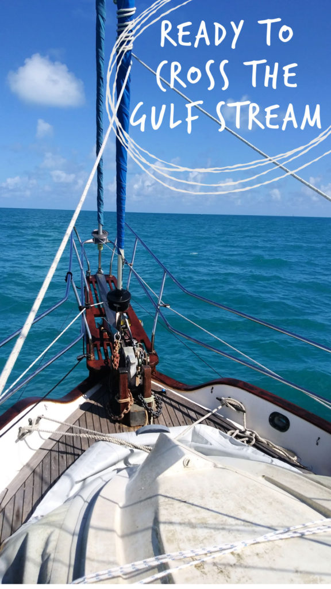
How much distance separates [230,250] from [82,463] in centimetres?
3083

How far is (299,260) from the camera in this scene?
93.9ft

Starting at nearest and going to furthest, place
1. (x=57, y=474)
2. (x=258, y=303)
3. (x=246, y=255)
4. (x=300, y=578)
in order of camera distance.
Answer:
(x=300, y=578)
(x=57, y=474)
(x=258, y=303)
(x=246, y=255)

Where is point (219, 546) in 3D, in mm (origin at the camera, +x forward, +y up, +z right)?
(1380, -1015, 216)

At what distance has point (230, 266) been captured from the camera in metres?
24.3

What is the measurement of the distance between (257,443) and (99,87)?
5854mm

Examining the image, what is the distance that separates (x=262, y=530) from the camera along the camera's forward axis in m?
1.53

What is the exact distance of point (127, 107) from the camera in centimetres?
391

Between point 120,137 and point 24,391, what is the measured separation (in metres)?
6.66

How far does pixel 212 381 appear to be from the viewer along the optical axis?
4523 millimetres

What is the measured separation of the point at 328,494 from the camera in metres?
1.87

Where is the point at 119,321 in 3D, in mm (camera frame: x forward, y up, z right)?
(4484, -357, -605)

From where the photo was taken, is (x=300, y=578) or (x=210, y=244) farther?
(x=210, y=244)

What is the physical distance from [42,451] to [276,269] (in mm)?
22628

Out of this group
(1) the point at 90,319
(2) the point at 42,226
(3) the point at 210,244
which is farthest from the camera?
(2) the point at 42,226

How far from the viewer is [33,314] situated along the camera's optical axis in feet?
6.09

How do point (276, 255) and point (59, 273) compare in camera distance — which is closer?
point (59, 273)

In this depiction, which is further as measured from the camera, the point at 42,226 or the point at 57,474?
the point at 42,226

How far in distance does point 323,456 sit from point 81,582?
3.16 m

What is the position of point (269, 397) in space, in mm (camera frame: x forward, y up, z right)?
(4141, -1239, 1260)

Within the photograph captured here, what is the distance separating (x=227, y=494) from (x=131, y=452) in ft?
4.99

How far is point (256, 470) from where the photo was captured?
7.06 feet

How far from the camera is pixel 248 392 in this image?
4.23 meters
